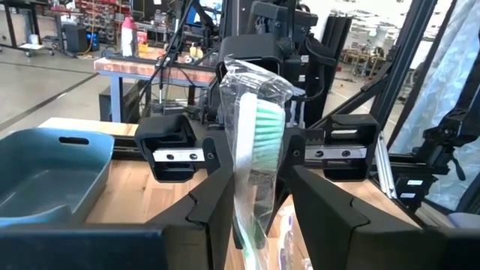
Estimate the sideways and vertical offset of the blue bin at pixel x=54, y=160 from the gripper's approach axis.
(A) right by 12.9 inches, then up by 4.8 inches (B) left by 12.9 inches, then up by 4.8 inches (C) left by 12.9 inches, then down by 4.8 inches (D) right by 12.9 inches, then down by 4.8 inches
C
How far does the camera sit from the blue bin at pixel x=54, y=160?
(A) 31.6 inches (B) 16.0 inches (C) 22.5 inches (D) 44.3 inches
B
